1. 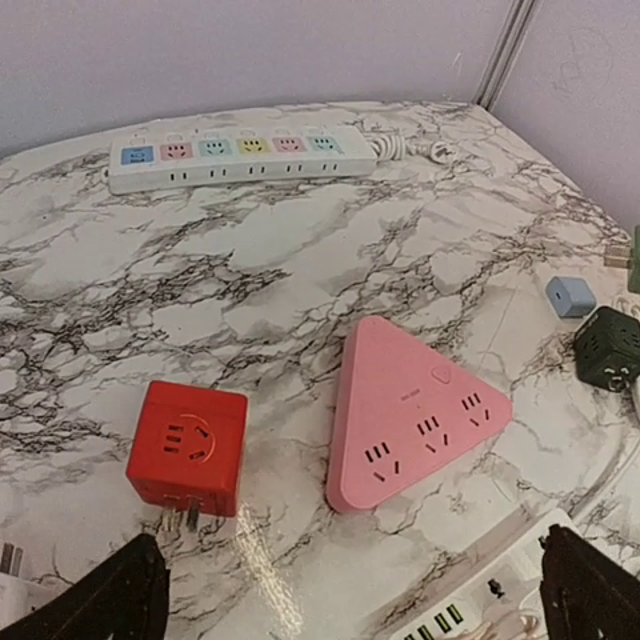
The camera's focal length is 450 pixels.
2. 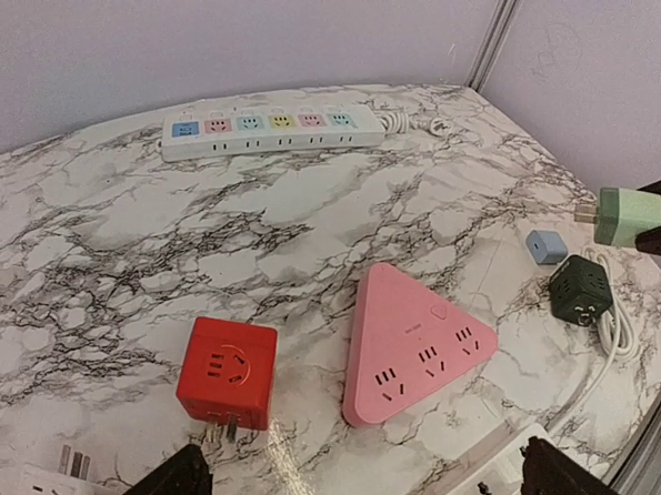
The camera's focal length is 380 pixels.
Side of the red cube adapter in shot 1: left.
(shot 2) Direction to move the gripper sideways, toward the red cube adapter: left.
